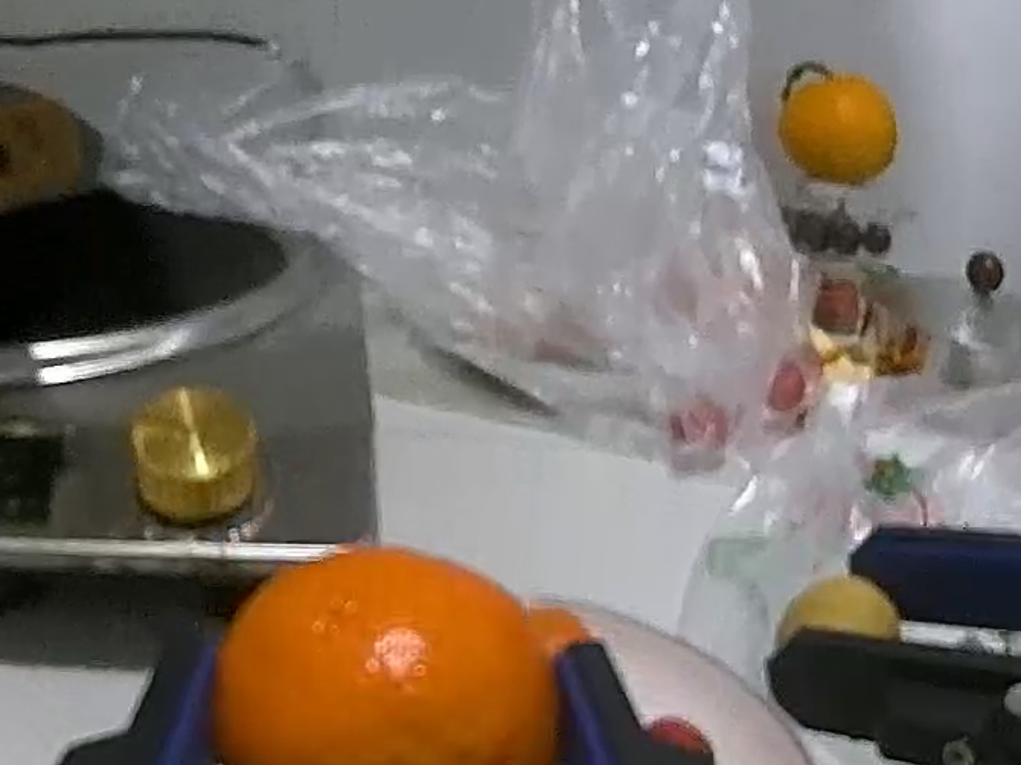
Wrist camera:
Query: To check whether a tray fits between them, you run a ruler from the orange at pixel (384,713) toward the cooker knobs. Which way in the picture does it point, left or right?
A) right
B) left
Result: B
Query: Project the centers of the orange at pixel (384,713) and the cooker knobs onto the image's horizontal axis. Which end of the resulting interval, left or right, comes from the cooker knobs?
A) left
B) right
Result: A
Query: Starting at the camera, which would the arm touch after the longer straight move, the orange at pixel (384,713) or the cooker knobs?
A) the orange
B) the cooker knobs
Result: B
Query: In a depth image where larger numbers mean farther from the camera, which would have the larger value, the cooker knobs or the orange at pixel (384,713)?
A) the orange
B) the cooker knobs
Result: B
